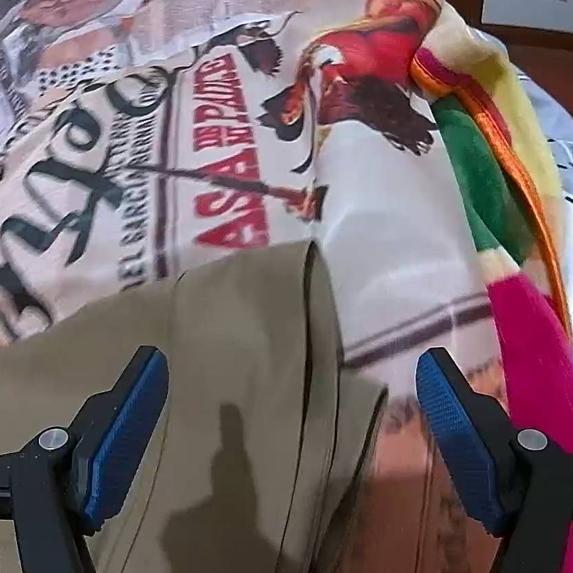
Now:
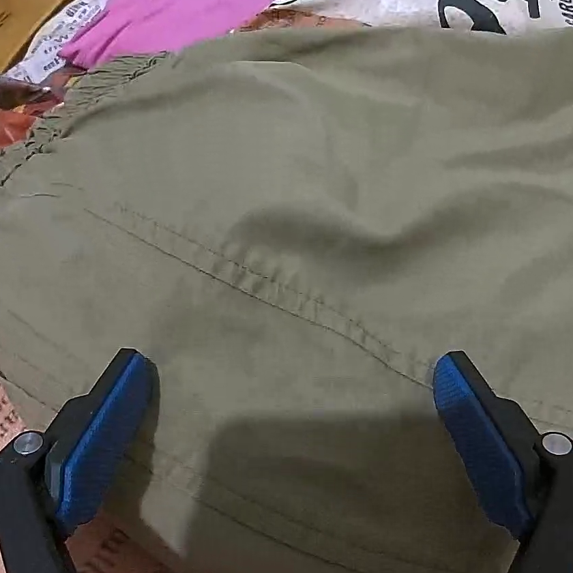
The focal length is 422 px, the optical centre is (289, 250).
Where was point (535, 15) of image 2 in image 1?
[76, 255]
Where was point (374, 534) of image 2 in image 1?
out of view
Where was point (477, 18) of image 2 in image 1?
[12, 291]
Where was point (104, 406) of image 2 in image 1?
on the gripper
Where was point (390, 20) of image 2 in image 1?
out of view
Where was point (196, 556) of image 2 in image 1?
out of view
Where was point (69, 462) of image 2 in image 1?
on the gripper
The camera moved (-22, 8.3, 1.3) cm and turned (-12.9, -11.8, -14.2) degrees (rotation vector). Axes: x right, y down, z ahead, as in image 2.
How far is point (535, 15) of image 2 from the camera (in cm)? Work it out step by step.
Same point in image 1: (76, 255)
Lens distortion: too large to triangulate
Depth ≈ 20.5 cm
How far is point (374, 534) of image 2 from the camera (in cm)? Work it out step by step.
Same point in image 1: out of view, so can't triangulate
Depth ≈ 8.5 cm
